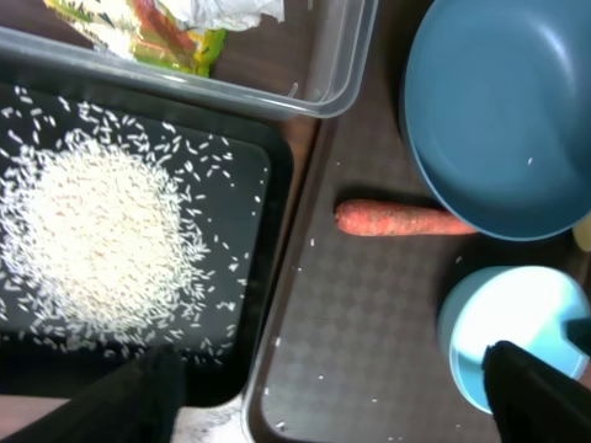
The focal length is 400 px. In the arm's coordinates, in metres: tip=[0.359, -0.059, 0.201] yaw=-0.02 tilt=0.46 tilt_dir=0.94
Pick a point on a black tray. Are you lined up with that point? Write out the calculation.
Black tray: pixel (16, 368)
Where the gripper would land: (250, 245)
Error right in the image: about -0.149 m
Error up in the image: about -0.075 m
Image right, in the arm's axes = (cos(yaw), sin(yaw)) = (cos(-0.02), sin(-0.02)) = (1.000, -0.020)
Image up, in the arm's axes = (-sin(yaw), cos(yaw)) = (0.020, 1.000)
Move = error right * image right + error up * image up = -0.149 * (1.000, -0.020) + (-0.075) * (0.020, 1.000) = (-0.150, -0.072) m
Goal = tip + move = (0.359, -0.059) + (-0.150, -0.072) = (0.209, -0.131) m
Length of the move = sqrt((-0.150)^2 + (-0.072)^2) = 0.166 m
Lined up (within 0.02 m)? 0.166 >= 0.02, so no
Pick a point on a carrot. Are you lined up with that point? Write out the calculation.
Carrot: pixel (367, 217)
Where the gripper would land: (250, 245)
Error right in the image: about 0.081 m
Error up in the image: about 0.023 m
Image right, in the arm's axes = (cos(yaw), sin(yaw)) = (cos(-0.02), sin(-0.02)) = (1.000, -0.020)
Image up, in the arm's axes = (-sin(yaw), cos(yaw)) = (0.020, 1.000)
Move = error right * image right + error up * image up = 0.081 * (1.000, -0.020) + 0.023 * (0.020, 1.000) = (0.081, 0.021) m
Goal = tip + move = (0.359, -0.059) + (0.081, 0.021) = (0.440, -0.038) m
Length of the move = sqrt(0.081^2 + 0.021^2) = 0.084 m
Lined up (within 0.02 m)? 0.084 >= 0.02, so no
